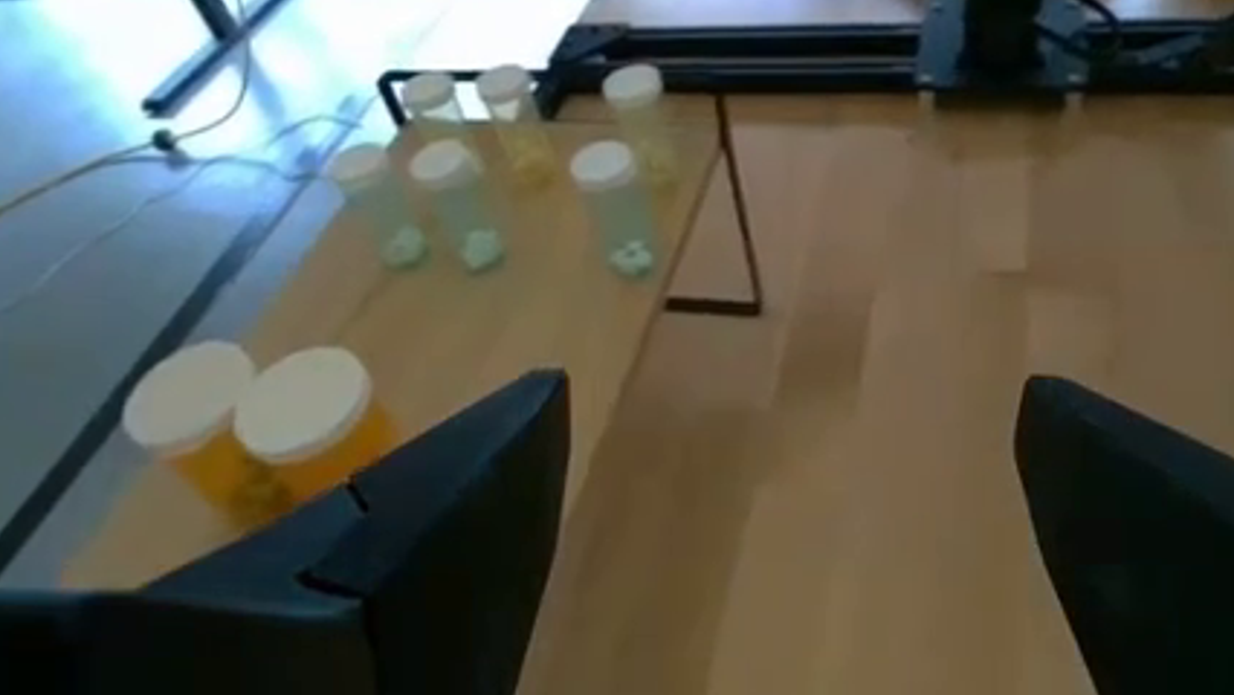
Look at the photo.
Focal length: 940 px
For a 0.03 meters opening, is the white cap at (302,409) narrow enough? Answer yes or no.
no

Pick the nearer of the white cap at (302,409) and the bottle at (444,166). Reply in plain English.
For the white cap at (302,409) versus the bottle at (444,166), closer to the camera is the white cap.

